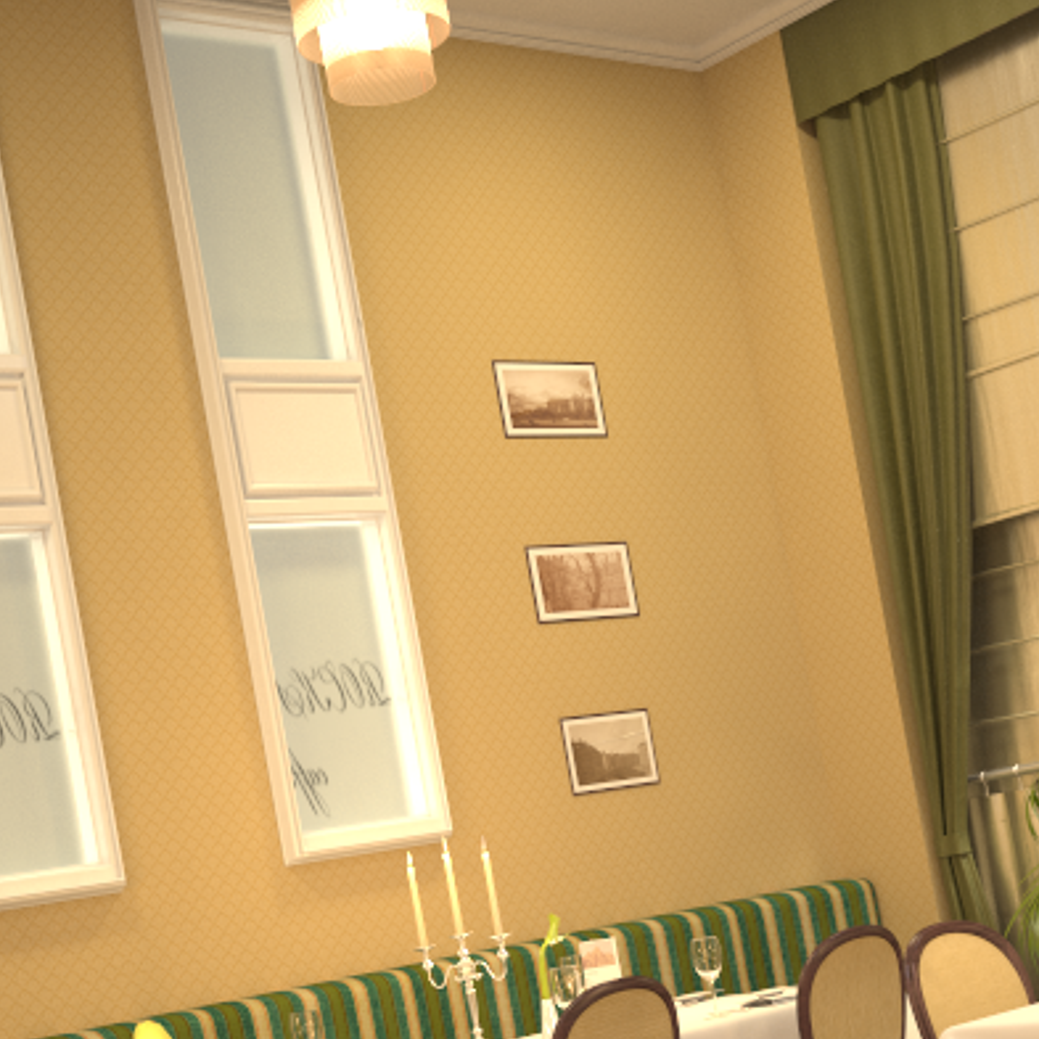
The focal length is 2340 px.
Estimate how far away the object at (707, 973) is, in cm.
672.8
